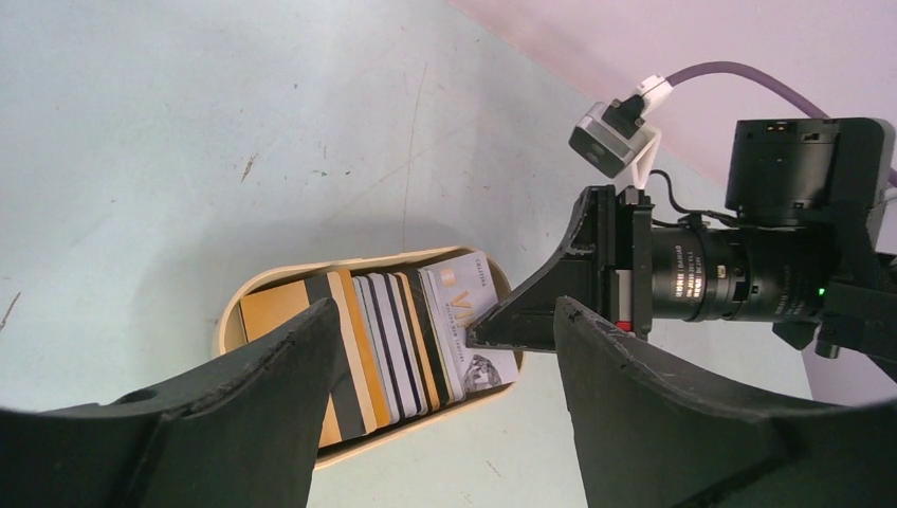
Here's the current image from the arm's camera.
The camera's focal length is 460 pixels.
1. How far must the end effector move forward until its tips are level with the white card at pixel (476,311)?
approx. 78 mm
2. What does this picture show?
A black robot gripper is reaching into a tan container of orange, black and white card-like items, seen from above between two dark gripper fingers.
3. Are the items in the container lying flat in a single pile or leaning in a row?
They are leaning against each other in a row.
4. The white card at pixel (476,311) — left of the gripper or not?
no
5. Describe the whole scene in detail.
A shallow tan container with rounded corners sits on a scuffed pale surface, holding a leaning row of flat card-like items in orange, black and white. A black robot arm with a small camera mounted on it reaches in from the right, with its gripper at the white item on the end of the row. Two dark gripper fingers stick up from the bottom of the view, and a pinkish area lies beyond the edge of the surface.
